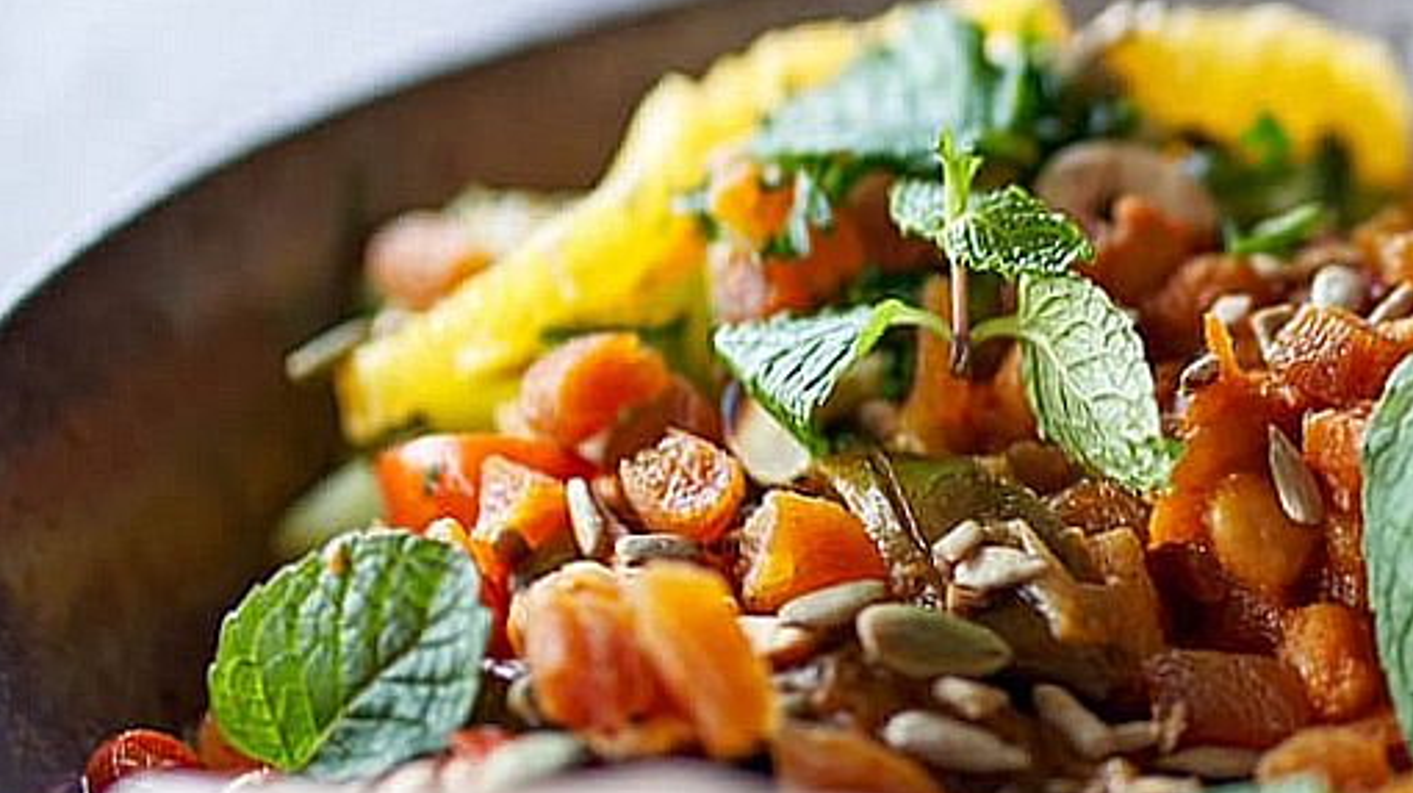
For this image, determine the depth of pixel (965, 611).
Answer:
424 mm.
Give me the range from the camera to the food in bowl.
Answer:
445 mm.
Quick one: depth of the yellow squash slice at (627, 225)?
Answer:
469 mm.
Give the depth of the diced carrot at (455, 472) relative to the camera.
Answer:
452 mm.
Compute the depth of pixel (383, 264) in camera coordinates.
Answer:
488 mm.
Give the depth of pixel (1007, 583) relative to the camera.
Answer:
425 mm.
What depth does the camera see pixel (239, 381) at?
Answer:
485 mm.
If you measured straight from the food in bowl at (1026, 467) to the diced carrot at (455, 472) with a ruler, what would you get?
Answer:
57 mm.
